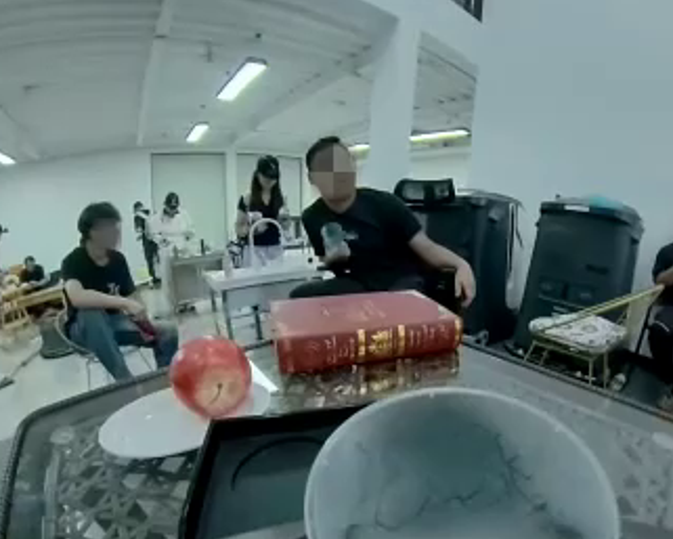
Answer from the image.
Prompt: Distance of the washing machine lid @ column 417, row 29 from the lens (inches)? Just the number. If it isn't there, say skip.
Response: skip

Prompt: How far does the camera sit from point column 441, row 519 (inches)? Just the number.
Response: 3.1

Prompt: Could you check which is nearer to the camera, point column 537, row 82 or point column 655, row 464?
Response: point column 655, row 464

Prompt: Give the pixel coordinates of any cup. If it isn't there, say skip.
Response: column 460, row 523

